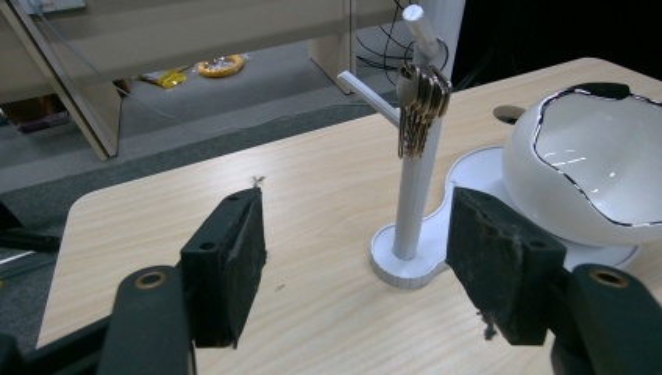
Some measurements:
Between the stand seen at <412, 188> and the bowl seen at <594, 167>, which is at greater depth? The bowl.
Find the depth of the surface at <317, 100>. Depth: 169.7 cm.
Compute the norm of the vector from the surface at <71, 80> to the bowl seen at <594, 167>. approx 155.3 cm
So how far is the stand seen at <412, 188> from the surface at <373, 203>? Looks like 12.9 cm.
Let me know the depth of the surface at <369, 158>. About 40.0 cm from the camera.
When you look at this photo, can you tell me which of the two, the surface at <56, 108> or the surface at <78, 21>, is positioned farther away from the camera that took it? The surface at <56, 108> is further away.
